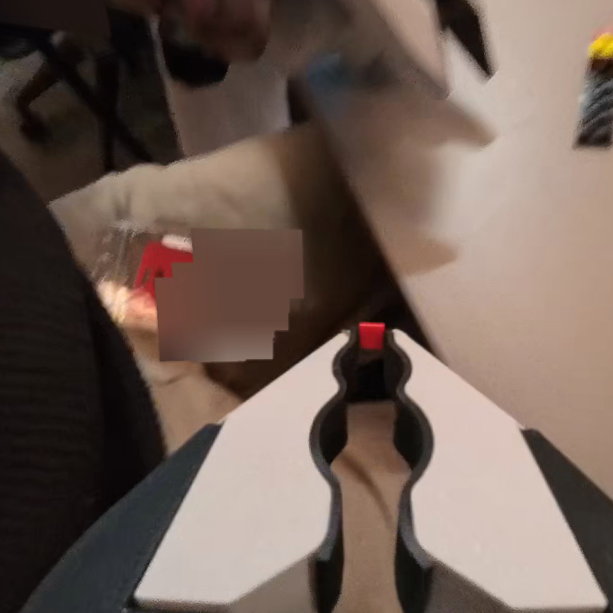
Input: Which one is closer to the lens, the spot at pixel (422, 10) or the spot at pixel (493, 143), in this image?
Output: spot at pixel (422, 10)
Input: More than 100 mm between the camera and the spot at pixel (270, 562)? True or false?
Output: False.
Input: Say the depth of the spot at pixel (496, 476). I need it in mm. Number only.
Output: 76
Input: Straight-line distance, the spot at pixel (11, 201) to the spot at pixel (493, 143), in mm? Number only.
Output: 210
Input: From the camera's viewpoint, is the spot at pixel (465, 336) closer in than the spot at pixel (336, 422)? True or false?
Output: False.
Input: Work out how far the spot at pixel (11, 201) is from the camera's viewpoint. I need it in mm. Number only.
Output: 233
